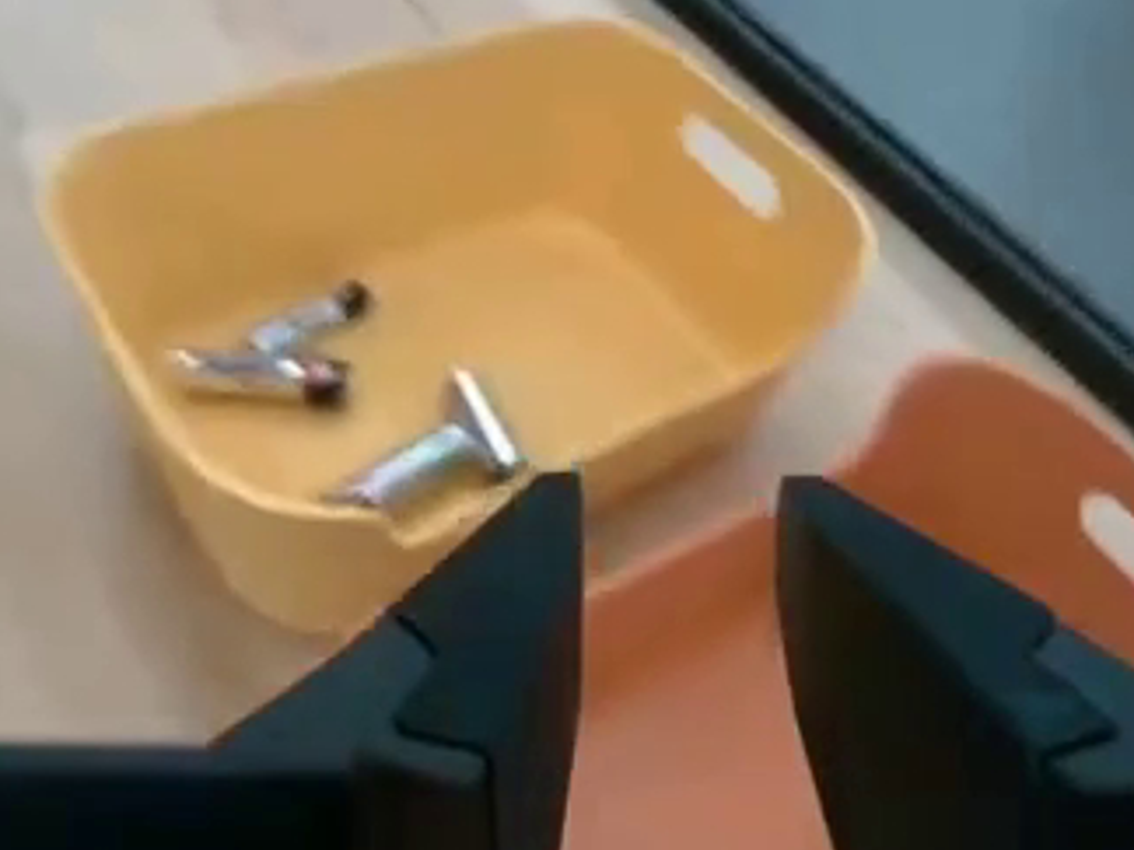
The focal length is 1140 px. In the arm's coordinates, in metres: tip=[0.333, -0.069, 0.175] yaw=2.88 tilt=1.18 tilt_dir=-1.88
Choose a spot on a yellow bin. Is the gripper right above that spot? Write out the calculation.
Yellow bin: at (435, 288)
Where the gripper would land: below the picture
Gap right in the picture ≈ -0.040 m
Gap up in the picture ≈ 0.218 m
Picture right, in the arm's axes = (cos(yaw), sin(yaw)) = (cos(2.88), sin(2.88)) = (-0.966, 0.259)
Picture up, in the arm's axes = (-sin(yaw), cos(yaw)) = (-0.259, -0.966)
Move = gap right × picture right + gap up × picture up = -0.040 × (-0.966, 0.259) + 0.218 × (-0.259, -0.966) = (-0.018, -0.221) m
New position = tip + move = (0.333, -0.069) + (-0.018, -0.221) = (0.315, -0.290) m
Distance to move = √((-0.018)² + (-0.221)²) = 0.222 m
Lined up (within 0.02 m)? 0.222 ≥ 0.02, so no
